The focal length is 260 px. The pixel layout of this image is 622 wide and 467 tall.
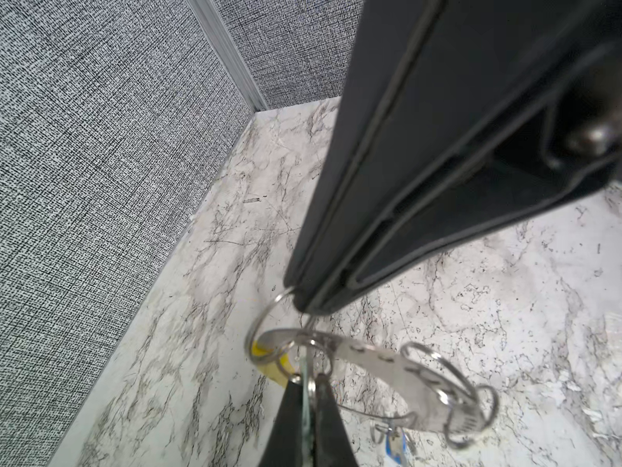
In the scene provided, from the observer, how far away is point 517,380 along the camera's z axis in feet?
0.795

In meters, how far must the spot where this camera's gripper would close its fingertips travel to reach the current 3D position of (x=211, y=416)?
0.320

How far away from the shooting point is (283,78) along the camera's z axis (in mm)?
705

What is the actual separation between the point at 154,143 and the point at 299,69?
387mm

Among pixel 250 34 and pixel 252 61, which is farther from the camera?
pixel 252 61

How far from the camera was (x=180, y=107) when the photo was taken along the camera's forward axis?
596mm

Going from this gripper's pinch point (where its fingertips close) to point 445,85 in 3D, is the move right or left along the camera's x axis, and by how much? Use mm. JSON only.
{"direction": "right", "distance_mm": 22}

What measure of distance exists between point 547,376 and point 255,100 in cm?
81.3

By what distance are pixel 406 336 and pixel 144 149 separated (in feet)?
1.898

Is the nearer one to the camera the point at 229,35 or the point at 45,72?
the point at 45,72

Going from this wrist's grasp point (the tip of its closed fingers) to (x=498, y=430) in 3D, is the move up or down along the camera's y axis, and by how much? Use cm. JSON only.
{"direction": "down", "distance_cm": 11.0}

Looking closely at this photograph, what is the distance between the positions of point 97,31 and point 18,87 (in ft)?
0.527

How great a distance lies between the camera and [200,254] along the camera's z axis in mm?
508

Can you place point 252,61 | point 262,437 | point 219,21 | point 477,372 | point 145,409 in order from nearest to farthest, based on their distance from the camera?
point 262,437, point 477,372, point 145,409, point 219,21, point 252,61

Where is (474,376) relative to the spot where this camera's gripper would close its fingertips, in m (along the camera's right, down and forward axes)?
(0.163, 0.078, 0.163)

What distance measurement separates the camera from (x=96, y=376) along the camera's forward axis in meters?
0.470

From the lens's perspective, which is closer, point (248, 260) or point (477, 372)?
point (477, 372)

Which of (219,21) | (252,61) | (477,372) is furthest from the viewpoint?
(252,61)

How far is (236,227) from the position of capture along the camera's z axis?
1.669 feet

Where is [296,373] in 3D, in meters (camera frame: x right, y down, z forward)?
(-0.005, 0.049, 0.097)

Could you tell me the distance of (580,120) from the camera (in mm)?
52

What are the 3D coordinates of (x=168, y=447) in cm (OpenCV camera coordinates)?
(-18.7, 26.3, 33.2)

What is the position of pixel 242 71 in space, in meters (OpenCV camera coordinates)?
(-0.185, -0.409, 0.713)

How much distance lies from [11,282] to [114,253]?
0.452 feet

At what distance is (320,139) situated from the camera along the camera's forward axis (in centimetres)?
55.3

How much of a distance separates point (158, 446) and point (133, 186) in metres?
0.427

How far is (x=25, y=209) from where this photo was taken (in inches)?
15.44
